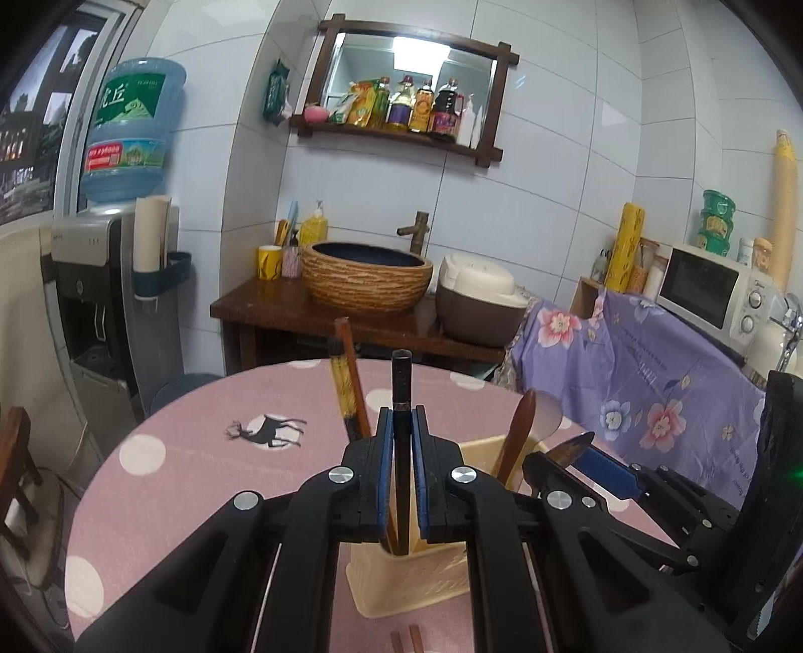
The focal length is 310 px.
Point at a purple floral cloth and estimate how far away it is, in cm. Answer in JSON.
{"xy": [628, 372], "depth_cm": 80.2}
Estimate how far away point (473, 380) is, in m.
0.590
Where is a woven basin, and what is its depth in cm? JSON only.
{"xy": [358, 277], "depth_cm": 71.4}
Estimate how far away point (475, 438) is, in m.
0.431
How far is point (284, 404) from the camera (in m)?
0.420
